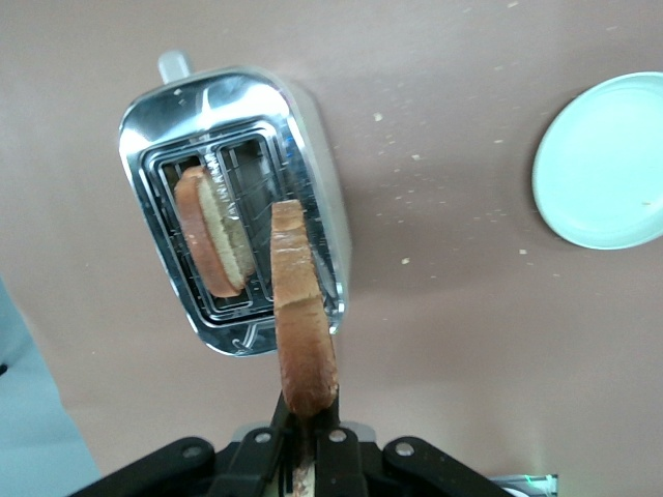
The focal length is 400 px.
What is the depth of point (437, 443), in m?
0.638
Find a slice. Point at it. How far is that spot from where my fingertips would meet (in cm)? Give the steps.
Where the fingertips would meet: at (309, 404), depth ≈ 16.4 cm
Slice: at (301, 311), depth ≈ 14.5 cm
Forward = object depth - fingertip depth = 14.5 - 16.4 = -1.9 cm
Right of the fingertips ≈ -0.2 cm
Down from the fingertips ≈ -4.1 cm
Straight-line distance = √(forward² + right² + down²) = √((-1.9)² + (-0.2)² + (-4.1)²) = 4.5 cm
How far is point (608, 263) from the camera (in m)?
0.518
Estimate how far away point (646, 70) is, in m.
0.440
